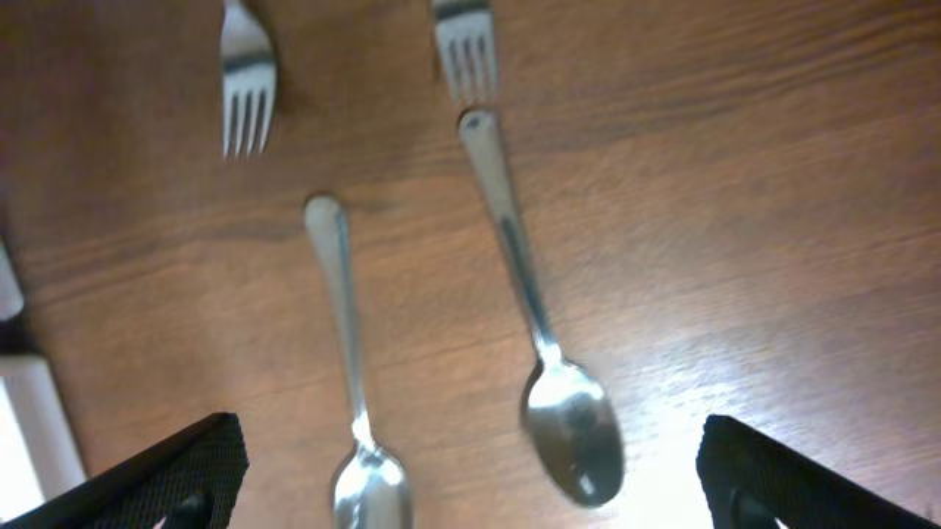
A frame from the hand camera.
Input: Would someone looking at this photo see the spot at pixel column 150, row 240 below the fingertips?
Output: No.
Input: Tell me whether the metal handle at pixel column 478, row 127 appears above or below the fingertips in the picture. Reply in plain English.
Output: The metal handle at pixel column 478, row 127 appears above the fingertips in the picture.
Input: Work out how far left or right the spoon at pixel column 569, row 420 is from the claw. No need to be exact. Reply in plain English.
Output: With respect to the gripper tips, the lateral displacement of the spoon at pixel column 569, row 420 is 0.05 meters to the right.
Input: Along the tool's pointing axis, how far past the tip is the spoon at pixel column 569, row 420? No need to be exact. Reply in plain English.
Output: Depth-wise, along the approach, the spoon at pixel column 569, row 420 lies in front of the fingers by 0.10 meters.
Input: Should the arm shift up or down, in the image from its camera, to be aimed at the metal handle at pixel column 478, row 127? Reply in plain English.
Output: To face the metal handle at pixel column 478, row 127 head-on, the arm should shift in its camera frame up.
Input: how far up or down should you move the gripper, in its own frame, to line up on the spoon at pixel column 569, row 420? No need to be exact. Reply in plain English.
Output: The up/down move of the end effector in its own frame that lines it up with the spoon at pixel column 569, row 420 is 0.09 meters down.
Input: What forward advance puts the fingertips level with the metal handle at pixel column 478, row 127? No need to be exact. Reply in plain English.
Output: The axial distance from the jaws to the metal handle at pixel column 478, row 127 is 0.16 meters.
